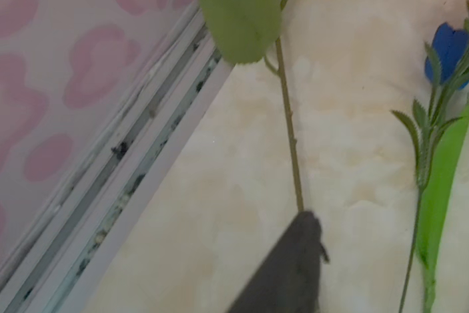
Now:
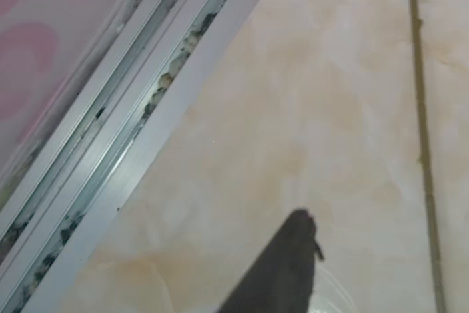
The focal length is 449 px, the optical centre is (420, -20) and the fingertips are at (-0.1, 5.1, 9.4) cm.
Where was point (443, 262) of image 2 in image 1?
out of view
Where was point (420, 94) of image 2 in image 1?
[299, 194]
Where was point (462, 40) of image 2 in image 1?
[326, 150]
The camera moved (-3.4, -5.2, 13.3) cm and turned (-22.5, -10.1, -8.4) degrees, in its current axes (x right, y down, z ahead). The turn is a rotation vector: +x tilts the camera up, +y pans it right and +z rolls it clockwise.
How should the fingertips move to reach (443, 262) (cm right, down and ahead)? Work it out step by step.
In image 1: out of view, so can't triangulate
Depth: about 19.9 cm
Right of the camera: about 1.1 cm
Down from the camera: about 11.7 cm
Offset = (right, down, depth) - fingertips = (1.1, 11.7, 19.9) - (-0.1, 5.1, 9.4) = (1.2, 6.6, 10.5) cm
Would closing now pinch that exact spot? no
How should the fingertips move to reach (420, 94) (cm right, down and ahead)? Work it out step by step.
In image 1: (299, 194)
Lens distortion: small, but non-square pixels can throw off triangulation
Depth: about 20.8 cm
Right of the camera: about 0.0 cm
Down from the camera: about 4.9 cm
Offset = (right, down, depth) - fingertips = (0.0, 4.9, 20.8) - (-0.1, 5.1, 9.4) = (0.1, -0.2, 11.4) cm
Would closing now pinch that exact spot? no
